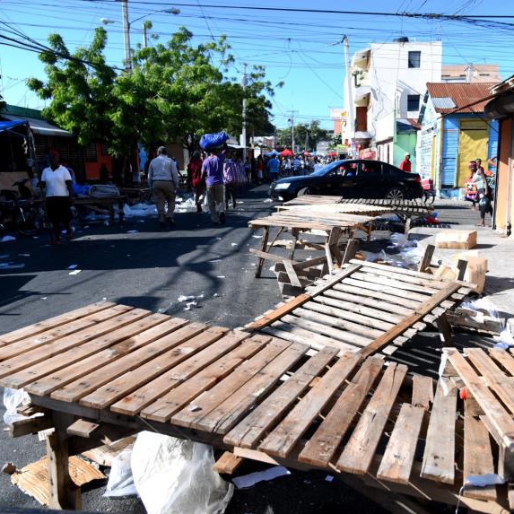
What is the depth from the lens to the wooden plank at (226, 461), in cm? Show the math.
Edge pixels: (234, 454), (219, 473)
True size across the line of sight ≈ 12.9 cm
Size in the image = √((234 - 219)² + (473 - 454)²) = 24 px
Focal length ≈ 550 px
Distance from the camera = focal length × true size / size in the image = 550 × 12.9 / 24 = 295.6 cm
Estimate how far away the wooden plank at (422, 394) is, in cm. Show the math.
Edge pixels: (424, 376), (423, 408)
True size across the line of sight ≈ 16.3 cm
Size in the image = √((424 - 423)² + (408 - 376)²) = 32 px
Distance from the camera = focal length × true size / size in the image = 550 × 16.3 / 32 = 280.2 cm
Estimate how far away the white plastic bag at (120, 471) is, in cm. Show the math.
Edge pixels: (128, 445), (133, 496)
True size across the line of sight ≈ 28.3 cm
Size in the image = √((133 - 128)² + (496 - 445)²) = 51 px
Distance from the camera = focal length × true size / size in the image = 550 × 28.3 / 51 = 305.2 cm
